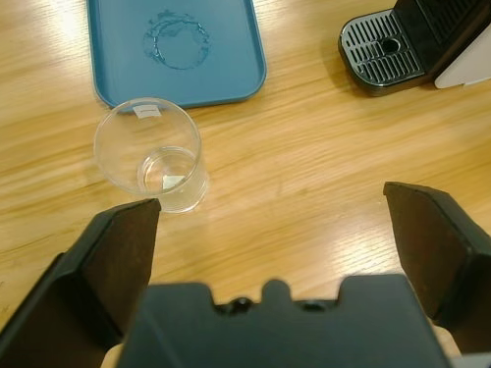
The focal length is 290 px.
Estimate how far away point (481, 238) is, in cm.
7.5
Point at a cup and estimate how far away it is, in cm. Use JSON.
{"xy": [146, 145], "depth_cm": 28.7}
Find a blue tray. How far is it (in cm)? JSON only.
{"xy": [175, 32], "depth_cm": 30.8}
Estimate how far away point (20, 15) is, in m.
0.296
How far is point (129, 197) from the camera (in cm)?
27.8
